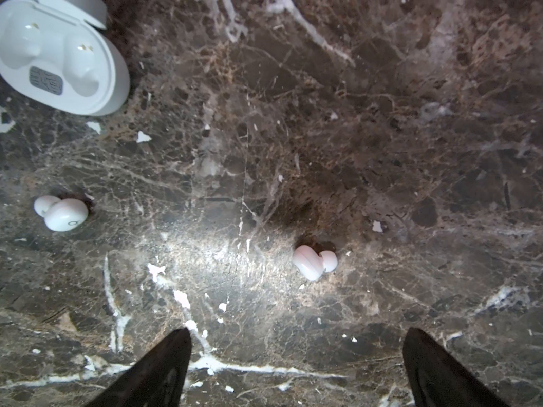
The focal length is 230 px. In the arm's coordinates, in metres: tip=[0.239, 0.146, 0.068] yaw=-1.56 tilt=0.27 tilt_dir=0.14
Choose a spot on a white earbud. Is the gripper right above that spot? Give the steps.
White earbud: pixel (62, 213)
Where the gripper would land: (296, 273)
Gap right in the picture ≈ -0.134 m
Gap up in the picture ≈ 0.041 m
Picture right, in the arm's axes = (cos(yaw), sin(yaw)) = (cos(-1.56), sin(-1.56)) = (0.011, -1.000)
Picture up, in the arm's axes = (-sin(yaw), cos(yaw)) = (1.000, 0.011)
Move = gap right × picture right + gap up × picture up = -0.134 × (0.011, -1.000) + 0.041 × (1.000, 0.011) = (0.040, 0.134) m
New position = tip + move = (0.239, 0.146) + (0.040, 0.134) = (0.279, 0.280) m
Distance to move = √(0.040² + 0.134²) = 0.140 m
Lined up (within 0.02 m)? 0.140 ≥ 0.02, so no
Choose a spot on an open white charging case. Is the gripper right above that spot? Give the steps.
Open white charging case: pixel (56, 60)
Where the gripper would land: (296, 273)
Gap right in the picture ≈ -0.114 m
Gap up in the picture ≈ 0.113 m
Picture right, in the arm's axes = (cos(yaw), sin(yaw)) = (cos(-1.56), sin(-1.56)) = (0.011, -1.000)
Picture up, in the arm's axes = (-sin(yaw), cos(yaw)) = (1.000, 0.011)
Move = gap right × picture right + gap up × picture up = -0.114 × (0.011, -1.000) + 0.113 × (1.000, 0.011) = (0.112, 0.115) m
New position = tip + move = (0.239, 0.146) + (0.112, 0.115) = (0.351, 0.261) m
Distance to move = √(0.112² + 0.115²) = 0.161 m
Lined up (within 0.02 m)? 0.161 ≥ 0.02, so no
